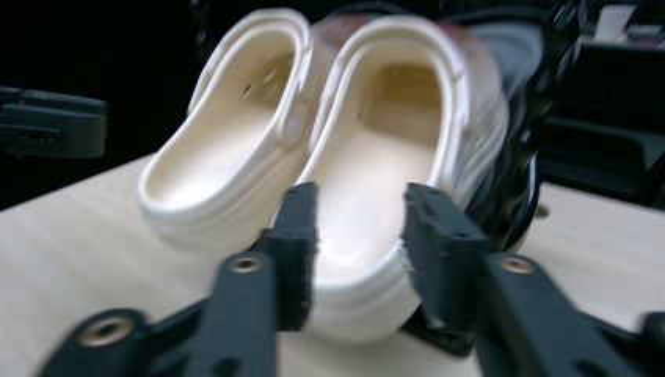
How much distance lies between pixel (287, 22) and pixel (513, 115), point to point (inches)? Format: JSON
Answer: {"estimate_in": 7.9}
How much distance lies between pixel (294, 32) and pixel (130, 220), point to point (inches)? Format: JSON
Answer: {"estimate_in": 12.6}
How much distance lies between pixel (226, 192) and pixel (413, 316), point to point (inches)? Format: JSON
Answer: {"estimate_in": 7.3}
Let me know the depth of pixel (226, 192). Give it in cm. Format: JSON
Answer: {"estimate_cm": 19.8}
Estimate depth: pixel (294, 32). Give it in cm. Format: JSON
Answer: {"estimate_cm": 22.7}
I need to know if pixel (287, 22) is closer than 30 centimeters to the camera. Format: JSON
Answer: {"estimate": true}
